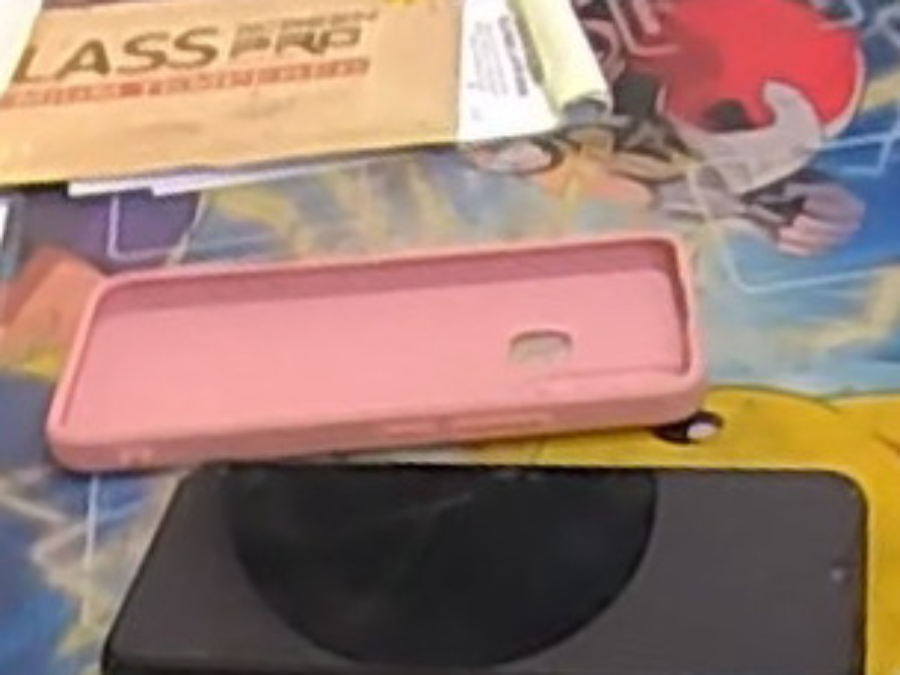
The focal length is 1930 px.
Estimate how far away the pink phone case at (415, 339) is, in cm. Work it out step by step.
Edge pixels: (54, 384), (698, 326)
Physical size ≈ 17.0 cm
Size in pixels = √((698 - 54)² + (384 - 326)²) = 647 px
Distance = focal length · physical size / size in pixels = 1930 · 17.0 / 647 = 50.7 cm
